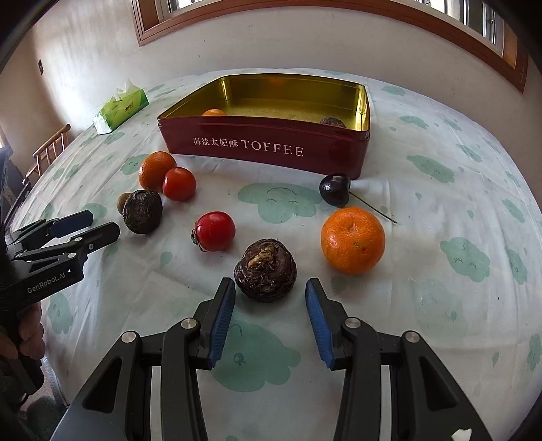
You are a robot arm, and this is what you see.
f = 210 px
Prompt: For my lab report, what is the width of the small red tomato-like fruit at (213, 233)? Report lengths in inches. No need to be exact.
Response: 1 inch.

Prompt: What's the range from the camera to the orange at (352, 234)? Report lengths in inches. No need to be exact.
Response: 4 inches.

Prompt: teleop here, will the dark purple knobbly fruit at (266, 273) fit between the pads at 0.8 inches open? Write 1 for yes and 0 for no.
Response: 0

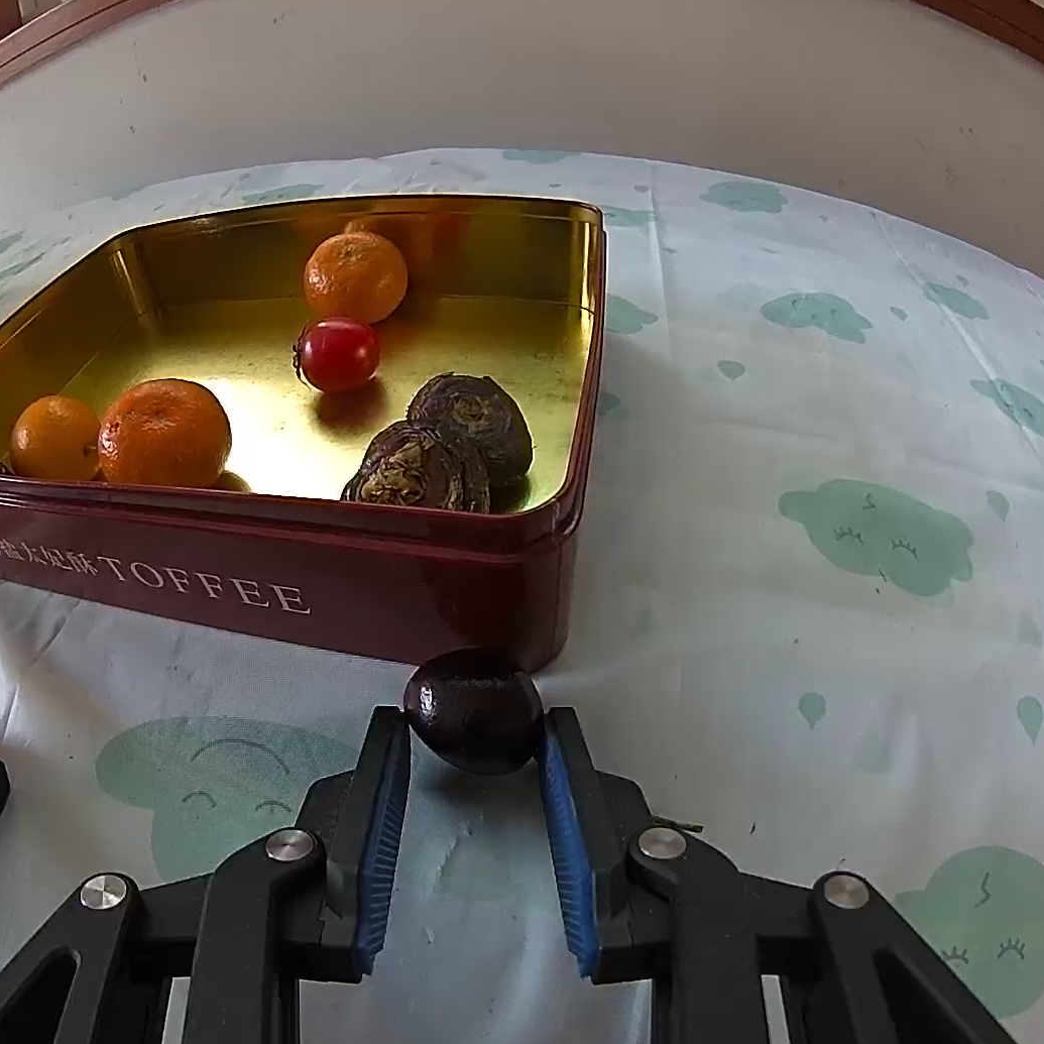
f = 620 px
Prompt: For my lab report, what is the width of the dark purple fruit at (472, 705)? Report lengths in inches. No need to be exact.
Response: 1 inch.

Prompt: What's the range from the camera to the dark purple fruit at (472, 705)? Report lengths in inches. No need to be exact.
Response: 4 inches.

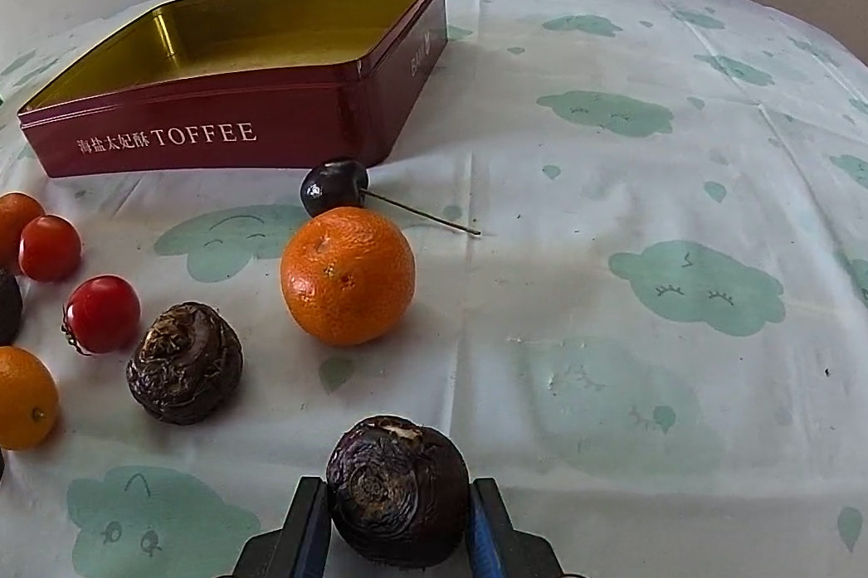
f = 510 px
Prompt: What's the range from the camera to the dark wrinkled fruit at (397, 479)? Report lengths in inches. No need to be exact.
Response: 4 inches.

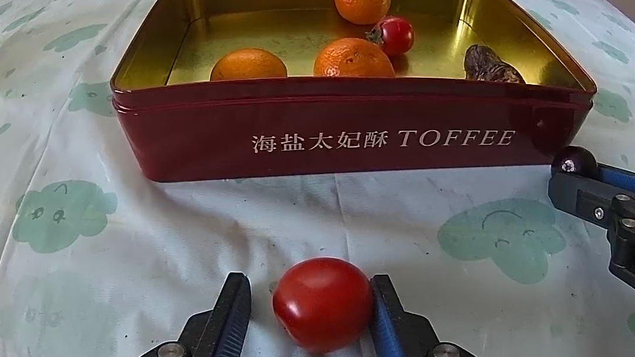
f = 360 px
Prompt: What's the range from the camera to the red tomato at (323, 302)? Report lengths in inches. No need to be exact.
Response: 4 inches.

